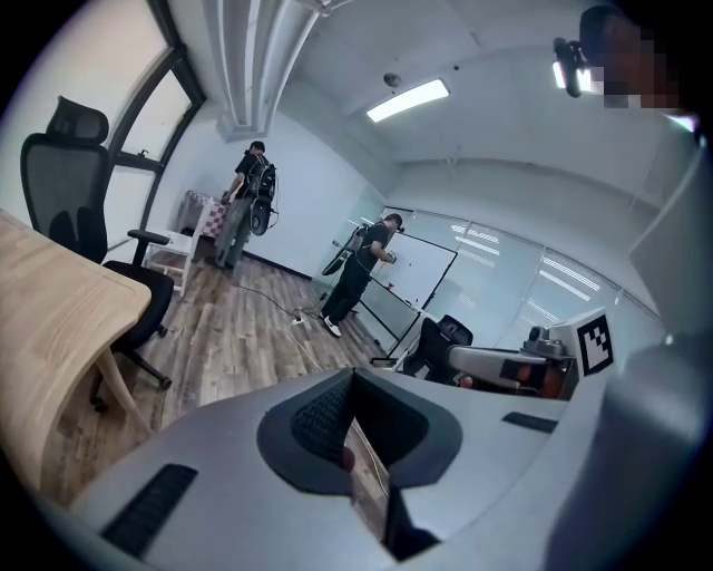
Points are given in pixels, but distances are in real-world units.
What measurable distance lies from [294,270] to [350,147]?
8.630 feet

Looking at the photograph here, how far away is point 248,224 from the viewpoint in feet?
5.94

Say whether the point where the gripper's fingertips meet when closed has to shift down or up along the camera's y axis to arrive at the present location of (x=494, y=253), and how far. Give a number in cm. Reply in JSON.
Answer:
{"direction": "up", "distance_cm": 47.2}

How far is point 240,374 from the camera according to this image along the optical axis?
0.93 metres

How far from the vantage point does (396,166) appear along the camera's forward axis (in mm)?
3248

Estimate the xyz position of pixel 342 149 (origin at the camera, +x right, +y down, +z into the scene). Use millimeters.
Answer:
(-169, -2535, 2627)

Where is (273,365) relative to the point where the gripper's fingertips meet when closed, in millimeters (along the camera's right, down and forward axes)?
(-613, 557, 1061)

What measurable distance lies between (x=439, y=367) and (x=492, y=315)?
1.08 m

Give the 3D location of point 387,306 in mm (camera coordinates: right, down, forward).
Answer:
(531, 296, 2489)

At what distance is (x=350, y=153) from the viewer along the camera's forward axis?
271.7 cm

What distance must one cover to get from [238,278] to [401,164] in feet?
13.00

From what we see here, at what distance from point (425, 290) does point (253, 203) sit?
7.502ft

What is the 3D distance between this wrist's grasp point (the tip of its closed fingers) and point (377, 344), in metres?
2.65

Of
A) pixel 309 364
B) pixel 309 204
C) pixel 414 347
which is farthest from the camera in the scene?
pixel 309 204

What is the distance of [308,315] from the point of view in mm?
2231

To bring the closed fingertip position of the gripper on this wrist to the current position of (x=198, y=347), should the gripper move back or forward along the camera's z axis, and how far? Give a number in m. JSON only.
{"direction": "forward", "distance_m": 0.761}

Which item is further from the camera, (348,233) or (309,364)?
(348,233)

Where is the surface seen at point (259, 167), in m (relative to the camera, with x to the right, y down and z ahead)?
(-0.994, -1.276, 1.457)

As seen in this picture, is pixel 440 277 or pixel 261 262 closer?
pixel 440 277

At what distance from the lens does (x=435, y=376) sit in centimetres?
122.2

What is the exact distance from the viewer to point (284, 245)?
9.743 ft

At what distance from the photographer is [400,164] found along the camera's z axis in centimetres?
326.3

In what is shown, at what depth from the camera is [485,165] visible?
78.13 inches

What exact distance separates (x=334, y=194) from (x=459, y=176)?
2278 mm

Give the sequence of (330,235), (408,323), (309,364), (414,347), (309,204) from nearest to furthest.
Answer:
(309,364) < (414,347) < (408,323) < (309,204) < (330,235)

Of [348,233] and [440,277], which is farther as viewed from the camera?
[348,233]

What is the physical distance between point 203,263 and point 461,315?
3.32 m
